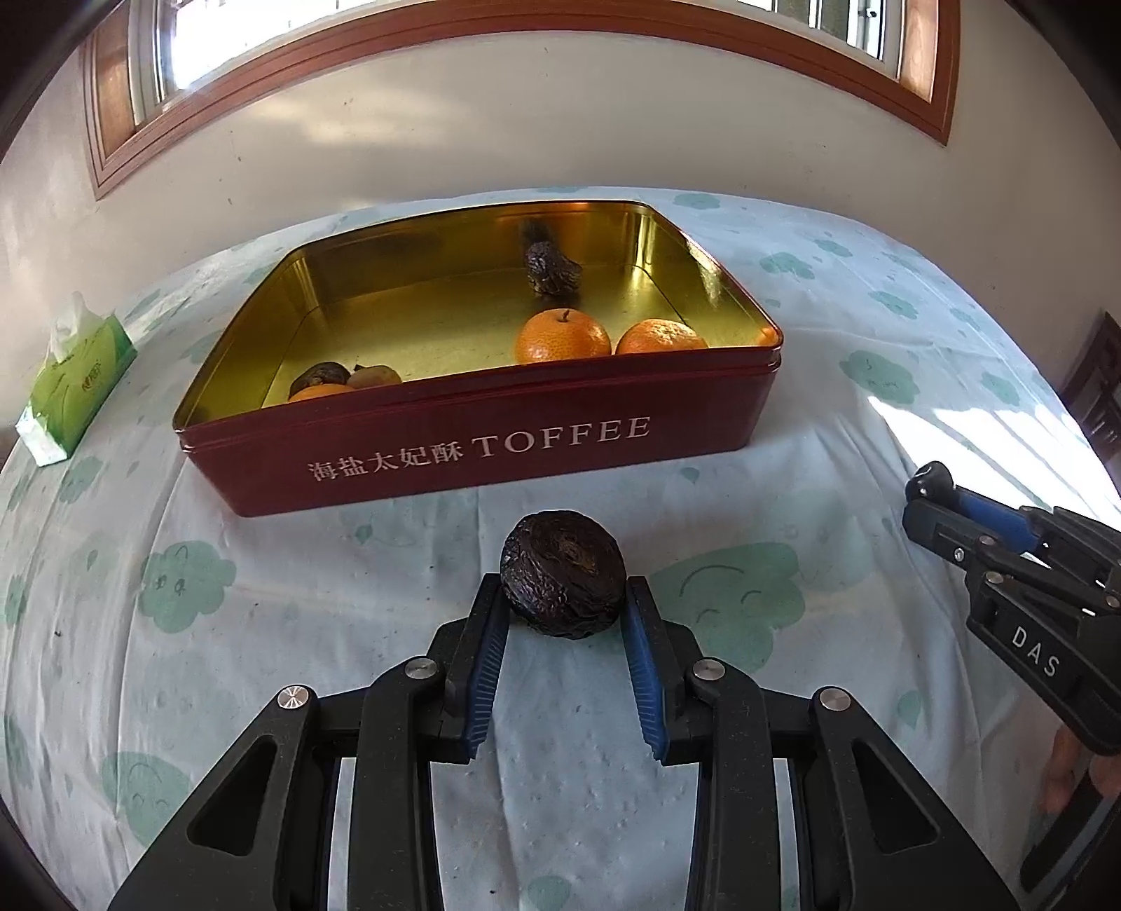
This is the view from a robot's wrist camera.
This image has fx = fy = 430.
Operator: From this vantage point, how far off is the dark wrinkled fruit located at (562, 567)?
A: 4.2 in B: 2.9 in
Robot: A
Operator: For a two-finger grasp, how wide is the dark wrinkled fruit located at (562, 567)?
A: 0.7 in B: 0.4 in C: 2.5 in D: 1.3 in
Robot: D
